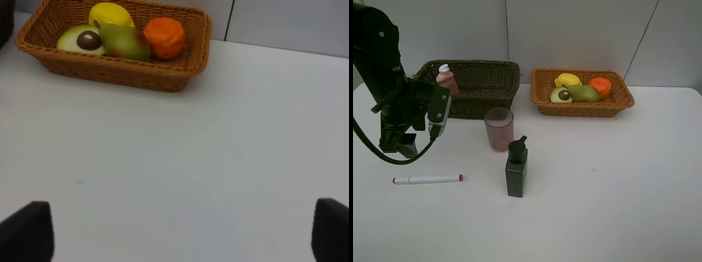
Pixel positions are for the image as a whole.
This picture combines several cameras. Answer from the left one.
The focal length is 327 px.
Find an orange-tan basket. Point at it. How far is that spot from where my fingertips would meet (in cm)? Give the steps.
Where the fingertips would meet: at (186, 217), depth: about 12.0 cm
Orange-tan basket: at (120, 73), depth: about 51.5 cm
Ahead = object depth - fingertip depth = 51.5 - 12.0 = 39.5 cm
Right of the fingertips: about -8.8 cm
Down from the fingertips: about -12.3 cm
Total distance = sqrt(ahead^2 + right^2 + down^2) = sqrt(39.5^2 + (-8.8)^2 + (-12.3)^2) = 42.3 cm
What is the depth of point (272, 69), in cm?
61.9
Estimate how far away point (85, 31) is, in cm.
53.7
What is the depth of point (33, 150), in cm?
45.1
